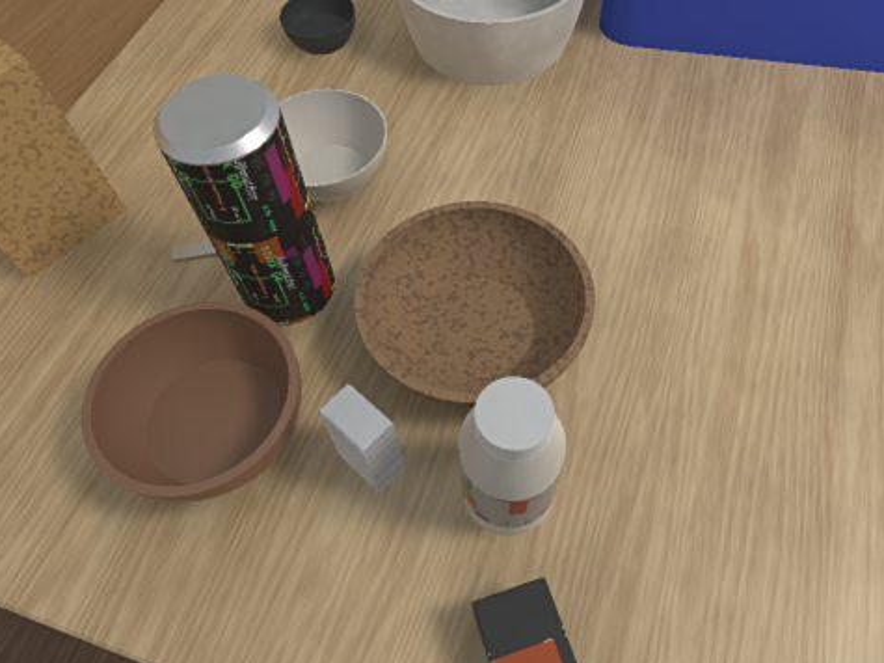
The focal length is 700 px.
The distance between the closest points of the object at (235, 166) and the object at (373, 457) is 76 mm.
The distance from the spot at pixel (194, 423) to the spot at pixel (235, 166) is 146 mm.
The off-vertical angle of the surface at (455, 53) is 12 deg.
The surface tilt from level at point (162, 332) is 80 deg.
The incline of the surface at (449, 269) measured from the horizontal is 35 deg.
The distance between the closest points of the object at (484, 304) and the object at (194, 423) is 33 mm.
